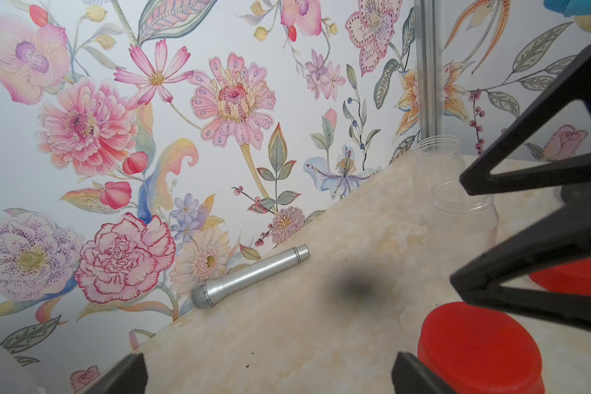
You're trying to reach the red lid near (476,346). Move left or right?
Right.
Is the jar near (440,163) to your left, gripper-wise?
No.
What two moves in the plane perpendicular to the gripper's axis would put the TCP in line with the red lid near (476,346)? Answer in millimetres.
137 millimetres to the right, 57 millimetres down.
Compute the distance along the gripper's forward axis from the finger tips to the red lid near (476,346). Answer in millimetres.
About 55 millimetres.
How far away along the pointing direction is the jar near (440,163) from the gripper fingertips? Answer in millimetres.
About 315 millimetres.
